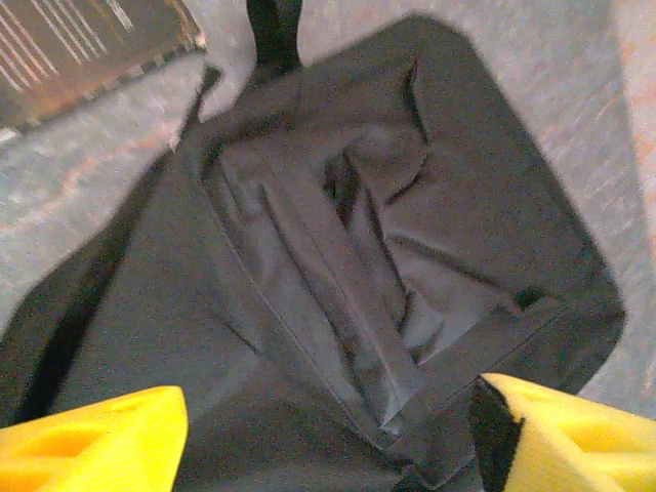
Input: What's the depth of the spot at pixel 329,336 in this frame? Round it.
Output: around 26cm
Input: Let me know whether the spot at pixel 476,104 is farther from the camera than 10cm. Answer yes or no.
Output: yes
Input: The spot at pixel 476,104 is how far from the spot at pixel 127,252? Round it.
Output: around 25cm
Input: Depth-wise, which is further back, the spot at pixel 255,466 or the spot at pixel 127,252?
Output: the spot at pixel 255,466
Input: what depth is the spot at pixel 158,311 at
Round it.
Output: around 20cm
Input: the depth at the spot at pixel 607,80? Round it.
Output: around 52cm
